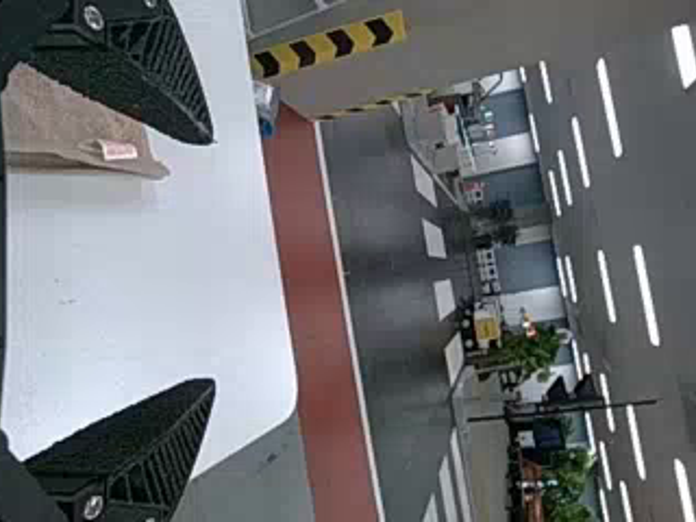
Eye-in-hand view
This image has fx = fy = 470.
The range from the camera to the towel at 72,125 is 32 centimetres.
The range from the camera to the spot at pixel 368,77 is 255 centimetres.
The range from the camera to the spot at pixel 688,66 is 335 centimetres.
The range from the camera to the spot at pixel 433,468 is 468 centimetres.
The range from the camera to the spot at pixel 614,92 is 550 centimetres.
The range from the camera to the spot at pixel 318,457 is 249 centimetres.
